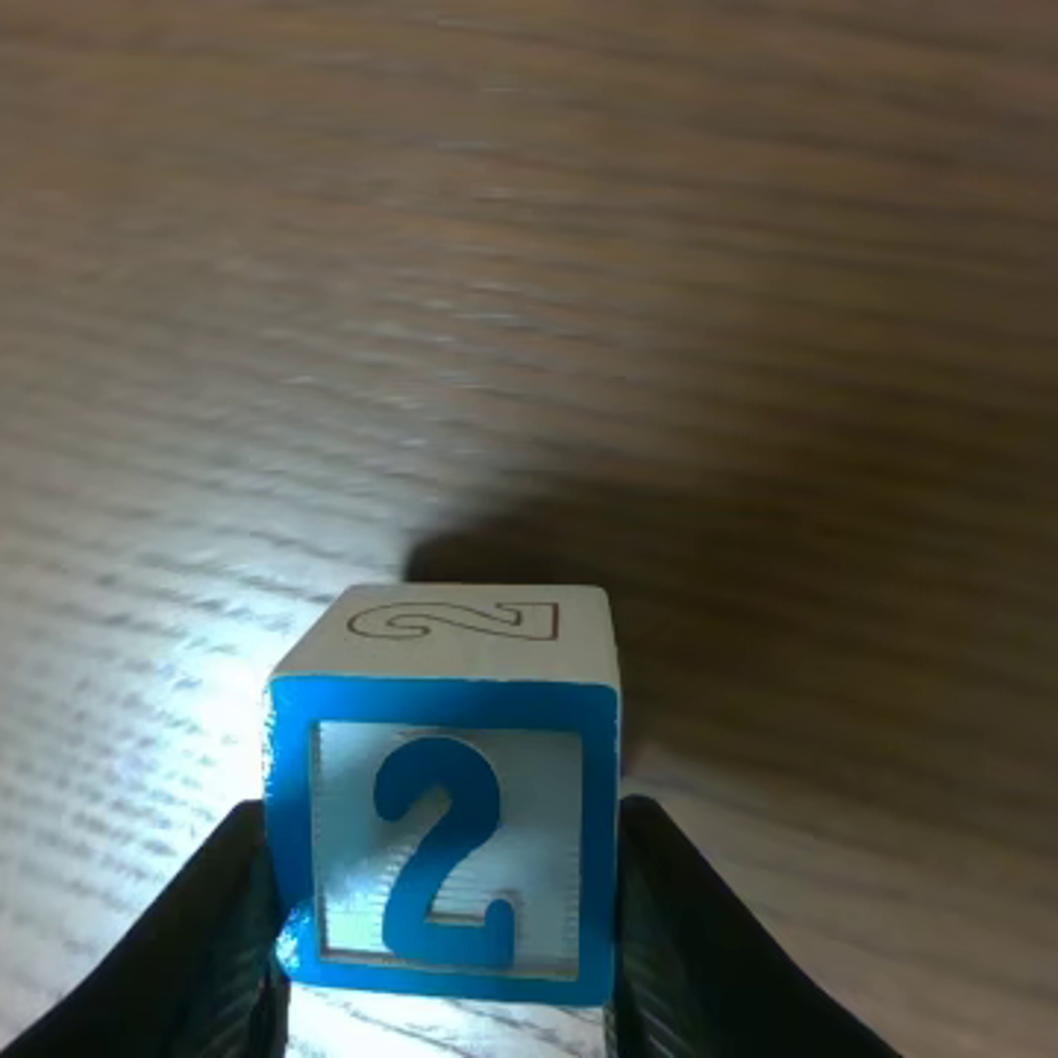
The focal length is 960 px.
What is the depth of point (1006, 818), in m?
0.101
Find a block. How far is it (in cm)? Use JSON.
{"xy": [442, 780], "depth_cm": 7.8}
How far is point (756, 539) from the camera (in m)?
0.104
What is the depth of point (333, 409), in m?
0.114
